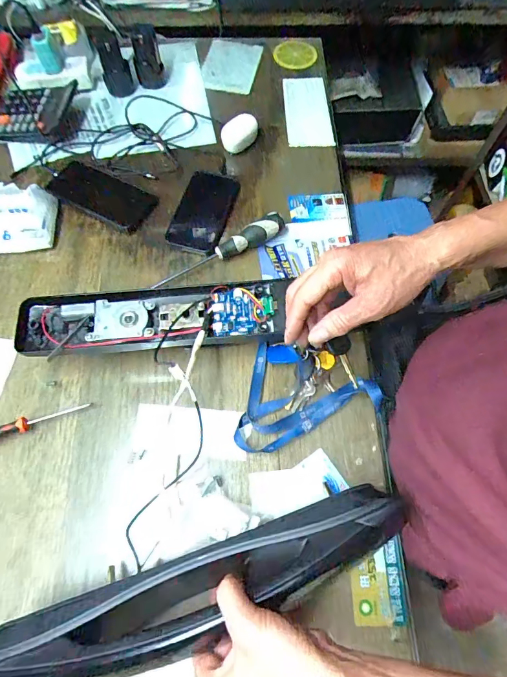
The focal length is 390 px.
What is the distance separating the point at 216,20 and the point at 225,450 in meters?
0.834

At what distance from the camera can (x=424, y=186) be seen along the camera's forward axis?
123.8 centimetres

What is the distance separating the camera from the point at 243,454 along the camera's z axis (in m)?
0.460

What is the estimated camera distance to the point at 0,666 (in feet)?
1.074

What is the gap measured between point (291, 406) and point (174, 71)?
0.704 meters

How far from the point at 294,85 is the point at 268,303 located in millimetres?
518

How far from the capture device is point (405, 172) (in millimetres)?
1191

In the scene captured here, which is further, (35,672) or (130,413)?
(130,413)

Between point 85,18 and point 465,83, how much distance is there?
0.918 m

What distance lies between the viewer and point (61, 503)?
0.448 metres

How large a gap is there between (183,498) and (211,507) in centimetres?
3.4

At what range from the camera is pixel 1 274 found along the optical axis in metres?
0.582

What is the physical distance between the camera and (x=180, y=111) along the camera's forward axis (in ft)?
2.237

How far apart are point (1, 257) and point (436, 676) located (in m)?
0.698

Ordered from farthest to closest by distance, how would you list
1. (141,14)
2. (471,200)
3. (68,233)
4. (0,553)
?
(471,200) → (141,14) → (68,233) → (0,553)

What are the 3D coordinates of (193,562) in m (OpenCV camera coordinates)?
(-0.055, 0.205, 0.355)

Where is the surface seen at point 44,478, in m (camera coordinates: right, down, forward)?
(-0.248, 0.166, 0.459)

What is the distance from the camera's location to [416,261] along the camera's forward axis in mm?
321

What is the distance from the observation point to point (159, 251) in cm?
57.5

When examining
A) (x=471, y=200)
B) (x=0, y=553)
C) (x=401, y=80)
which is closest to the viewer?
(x=0, y=553)

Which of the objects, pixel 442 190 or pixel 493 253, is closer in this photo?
pixel 493 253

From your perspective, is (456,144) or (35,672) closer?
(35,672)

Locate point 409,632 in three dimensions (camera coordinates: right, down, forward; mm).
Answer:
(156, 295, 389)
